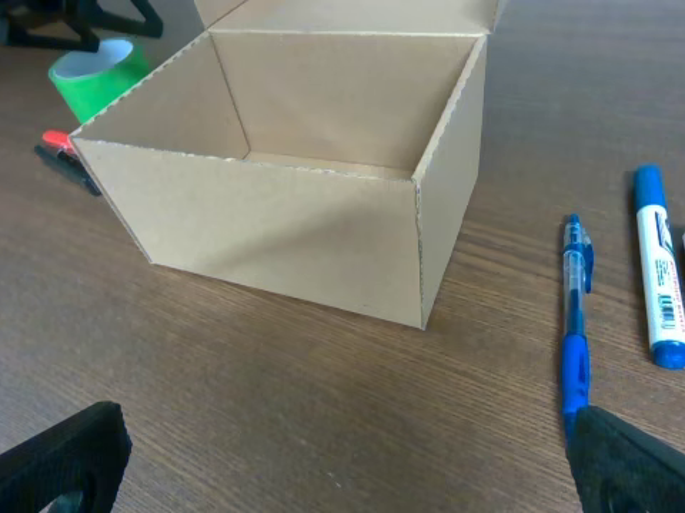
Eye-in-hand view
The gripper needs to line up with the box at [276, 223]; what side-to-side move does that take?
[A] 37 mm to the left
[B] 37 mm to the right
[A]

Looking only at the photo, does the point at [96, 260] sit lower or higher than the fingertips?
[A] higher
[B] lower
[A]

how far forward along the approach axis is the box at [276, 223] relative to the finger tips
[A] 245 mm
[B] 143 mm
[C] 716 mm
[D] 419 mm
[B]

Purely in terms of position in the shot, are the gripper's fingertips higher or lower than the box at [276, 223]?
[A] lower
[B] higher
[A]

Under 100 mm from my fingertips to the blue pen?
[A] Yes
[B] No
[B]

